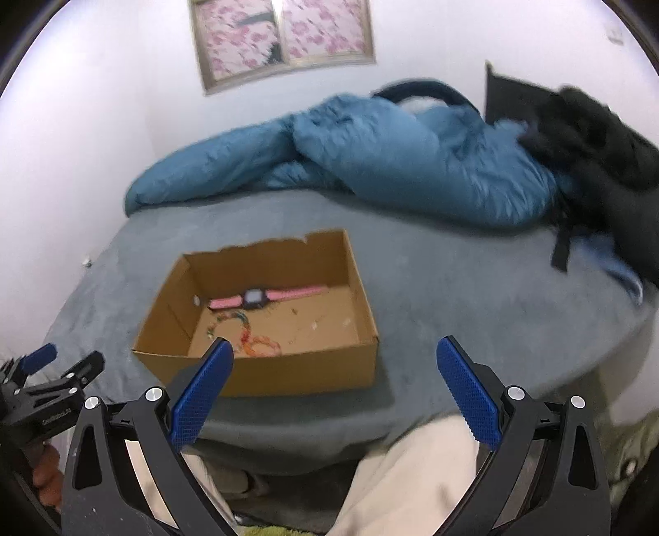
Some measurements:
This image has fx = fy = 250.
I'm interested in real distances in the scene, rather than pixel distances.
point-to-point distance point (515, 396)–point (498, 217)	548 mm.
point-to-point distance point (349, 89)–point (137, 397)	2107 mm.
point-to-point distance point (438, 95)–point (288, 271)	906 mm.
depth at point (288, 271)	435 mm.
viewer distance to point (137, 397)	281 mm.
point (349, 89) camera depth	1580 mm.
